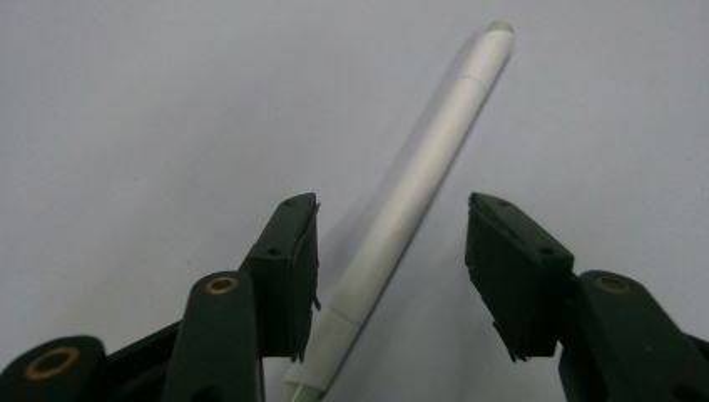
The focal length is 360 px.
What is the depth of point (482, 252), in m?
0.088
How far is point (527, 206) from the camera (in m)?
0.125
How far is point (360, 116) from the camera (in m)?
0.139
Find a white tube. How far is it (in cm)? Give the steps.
Location: (345, 314)
Edge pixels: (385, 205), (417, 223)
Size in the image = sqrt((417 - 385)^2 + (223 - 205)^2) = 37 px
True size: about 1.2 cm
Depth = focal length * true size / size in the image = 360 * 1.2 / 37 = 11.7 cm
